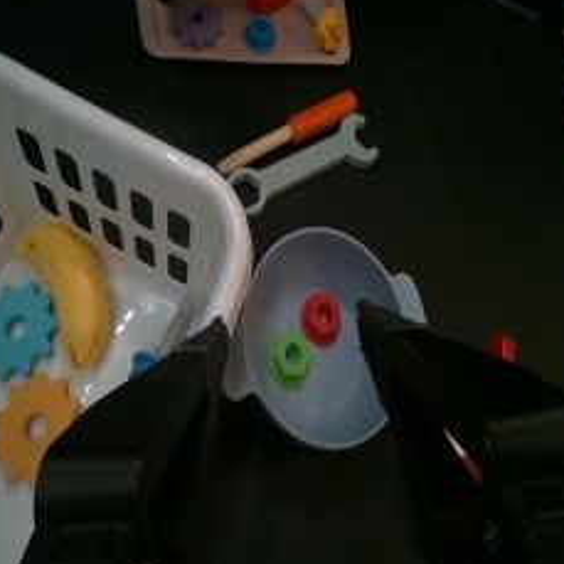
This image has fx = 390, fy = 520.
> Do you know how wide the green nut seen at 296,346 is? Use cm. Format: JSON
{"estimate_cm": 2.6}
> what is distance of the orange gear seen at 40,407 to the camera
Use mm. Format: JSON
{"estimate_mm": 244}
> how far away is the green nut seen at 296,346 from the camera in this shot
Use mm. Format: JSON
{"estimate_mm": 279}
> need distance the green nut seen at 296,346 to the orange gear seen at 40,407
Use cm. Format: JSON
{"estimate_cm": 17.0}
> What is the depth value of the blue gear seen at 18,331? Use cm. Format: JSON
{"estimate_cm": 25.8}
